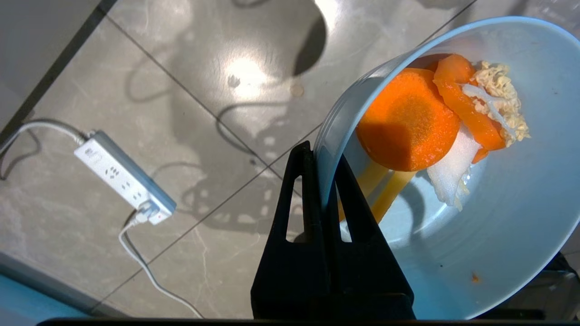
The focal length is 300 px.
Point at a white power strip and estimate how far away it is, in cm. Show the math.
Location: (105, 159)
Endpoints: (86, 141), (167, 217)
Size in the image = sqrt((167 - 86)^2 + (217 - 141)^2) = 111 px
Real size ≈ 21.1 cm
Depth = focal length * real size / size in the image = 300 * 21.1 / 111 = 57.0 cm
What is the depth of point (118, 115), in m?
0.543
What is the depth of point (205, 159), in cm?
59.6
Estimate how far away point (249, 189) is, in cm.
63.7
